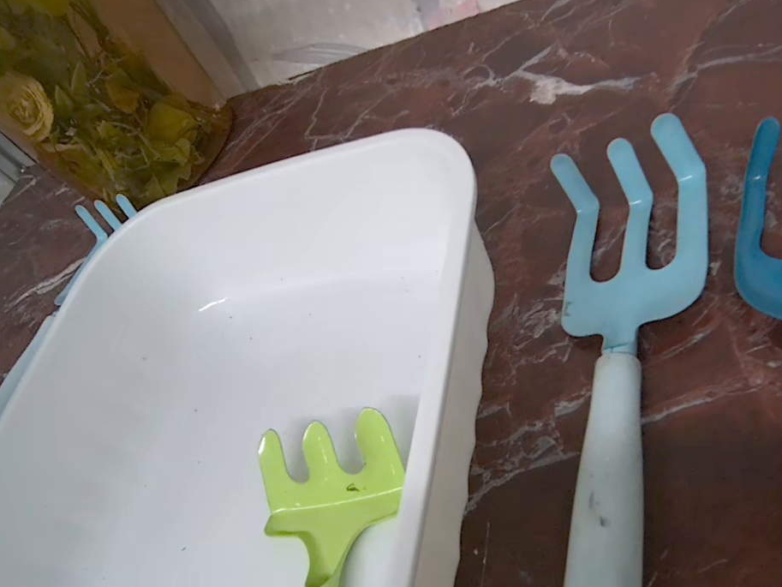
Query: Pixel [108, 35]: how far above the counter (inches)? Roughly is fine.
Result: 4 inches
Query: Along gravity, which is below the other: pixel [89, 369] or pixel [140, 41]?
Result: pixel [89, 369]
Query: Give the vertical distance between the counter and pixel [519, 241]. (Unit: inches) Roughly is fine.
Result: 0 inches
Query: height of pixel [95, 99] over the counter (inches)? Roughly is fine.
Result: 3 inches
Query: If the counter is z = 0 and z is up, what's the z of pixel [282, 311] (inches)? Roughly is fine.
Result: 0 inches
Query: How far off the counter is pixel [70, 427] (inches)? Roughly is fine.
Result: 2 inches
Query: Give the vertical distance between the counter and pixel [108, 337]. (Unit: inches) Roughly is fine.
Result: 2 inches
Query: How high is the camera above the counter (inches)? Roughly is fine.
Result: 9 inches
